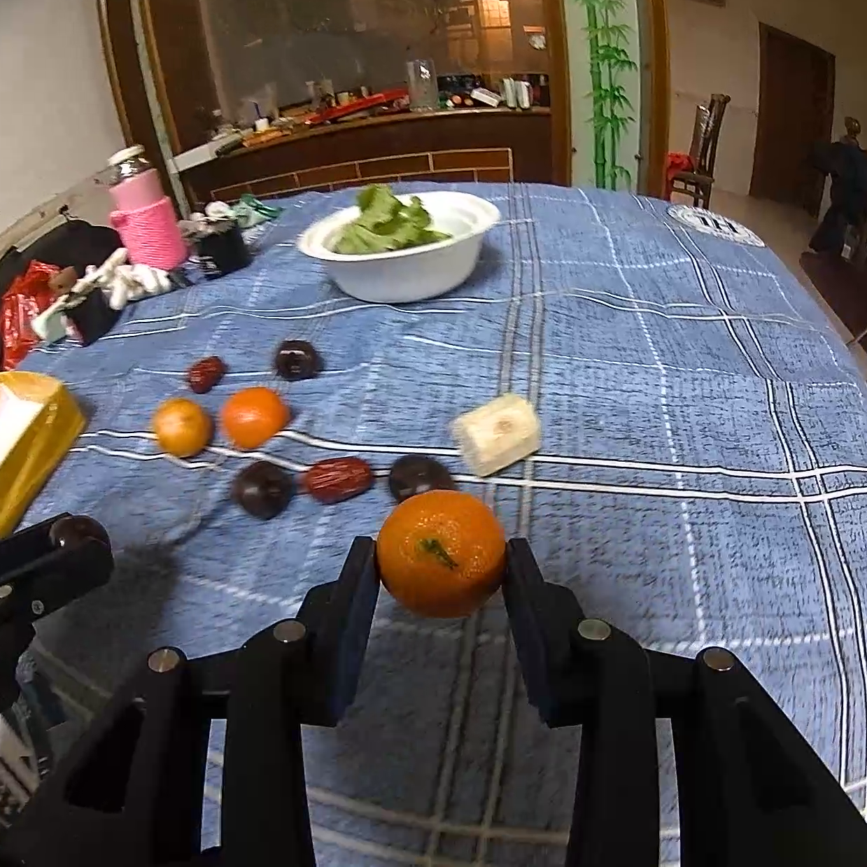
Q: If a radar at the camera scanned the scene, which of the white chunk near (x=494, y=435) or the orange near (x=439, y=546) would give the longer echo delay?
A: the white chunk
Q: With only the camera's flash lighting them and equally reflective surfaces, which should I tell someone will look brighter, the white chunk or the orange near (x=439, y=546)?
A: the orange
